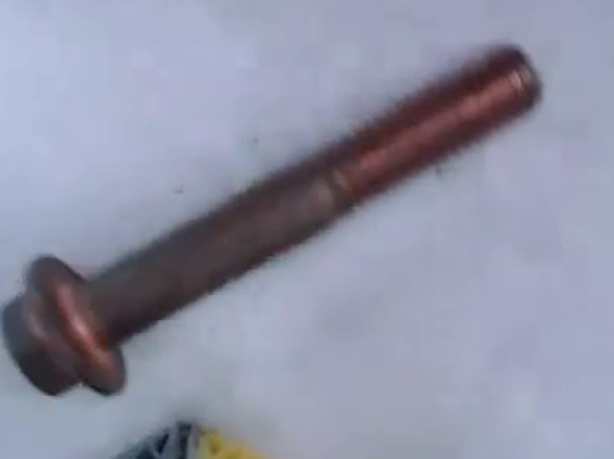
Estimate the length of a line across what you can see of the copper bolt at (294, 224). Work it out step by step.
Actual span ≈ 8.5 cm
Edge pixels: (12, 354), (489, 135)
Apparent span = √((489 − 12)² + (354 − 135)²) = 525 px
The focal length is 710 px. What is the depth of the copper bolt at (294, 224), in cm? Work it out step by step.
Distance from the camera = focal length × actual span / apparent span = 710 × 8.5 / 525 = 11.5 cm
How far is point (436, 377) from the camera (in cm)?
12.7
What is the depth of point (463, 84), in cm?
10.6
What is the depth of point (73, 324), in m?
0.117
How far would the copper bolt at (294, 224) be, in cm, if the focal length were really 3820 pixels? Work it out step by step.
Distance from the camera = focal length × actual span / apparent span = 3820 × 8.5 / 525 = 61.8 cm
